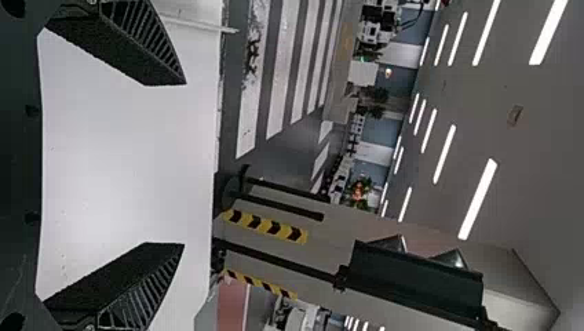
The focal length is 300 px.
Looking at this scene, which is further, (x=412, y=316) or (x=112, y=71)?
(x=412, y=316)

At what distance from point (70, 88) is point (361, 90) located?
49.016 feet

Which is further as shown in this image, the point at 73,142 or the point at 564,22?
the point at 564,22

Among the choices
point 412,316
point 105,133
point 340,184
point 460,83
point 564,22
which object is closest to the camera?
point 105,133

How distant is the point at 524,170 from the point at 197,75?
354.2cm

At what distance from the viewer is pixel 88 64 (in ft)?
1.211

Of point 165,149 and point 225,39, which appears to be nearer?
point 165,149

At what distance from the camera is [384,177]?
14.983 m

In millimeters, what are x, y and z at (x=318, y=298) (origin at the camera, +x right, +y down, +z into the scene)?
(244, 1229, 2720)

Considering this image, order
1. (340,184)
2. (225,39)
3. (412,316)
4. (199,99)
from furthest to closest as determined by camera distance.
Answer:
(340,184)
(412,316)
(225,39)
(199,99)

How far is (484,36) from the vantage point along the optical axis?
5.399m

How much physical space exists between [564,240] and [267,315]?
5290 mm

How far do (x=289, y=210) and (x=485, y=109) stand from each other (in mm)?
3766

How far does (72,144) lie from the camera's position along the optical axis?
373 mm

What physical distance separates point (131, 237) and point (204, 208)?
0.235 m

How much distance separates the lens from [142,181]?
0.510 metres

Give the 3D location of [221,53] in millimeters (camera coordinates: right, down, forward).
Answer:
(-492, -769, 2062)

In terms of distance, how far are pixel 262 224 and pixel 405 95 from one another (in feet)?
43.537

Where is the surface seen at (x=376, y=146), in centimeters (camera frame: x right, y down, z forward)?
(421.1, -85.8, 1489.4)

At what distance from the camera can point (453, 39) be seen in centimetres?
800.0

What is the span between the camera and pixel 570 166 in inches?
93.70

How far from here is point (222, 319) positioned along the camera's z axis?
142.54 inches

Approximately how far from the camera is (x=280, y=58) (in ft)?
10.469
